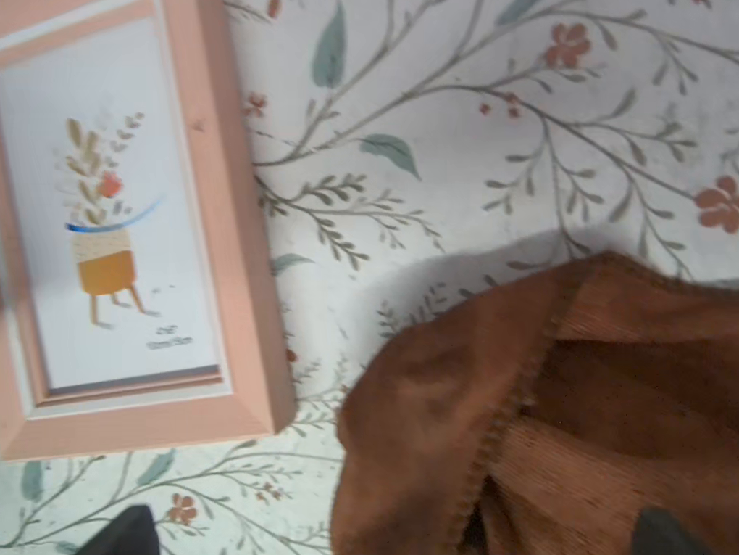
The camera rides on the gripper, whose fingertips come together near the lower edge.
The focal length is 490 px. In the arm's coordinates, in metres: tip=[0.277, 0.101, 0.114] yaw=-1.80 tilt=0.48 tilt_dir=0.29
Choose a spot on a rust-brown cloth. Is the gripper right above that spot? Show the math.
Rust-brown cloth: at (611, 389)
Where the gripper would land: (449, 413)
Error right in the picture: about 0.053 m
Error up in the picture: about 0.007 m
Picture right, in the arm's axes = (cos(yaw), sin(yaw)) = (cos(-1.80), sin(-1.80)) = (-0.227, -0.974)
Picture up, in the arm's axes = (-sin(yaw), cos(yaw)) = (0.974, -0.227)
Move = error right * picture right + error up * picture up = 0.053 * (-0.227, -0.974) + 0.007 * (0.974, -0.227) = (-0.005, -0.053) m
Goal = tip + move = (0.277, 0.101) + (-0.005, -0.053) = (0.272, 0.048) m
Length of the move = sqrt((-0.005)^2 + (-0.053)^2) = 0.053 m
Lined up (within 0.02 m)? 0.053 >= 0.02, so no
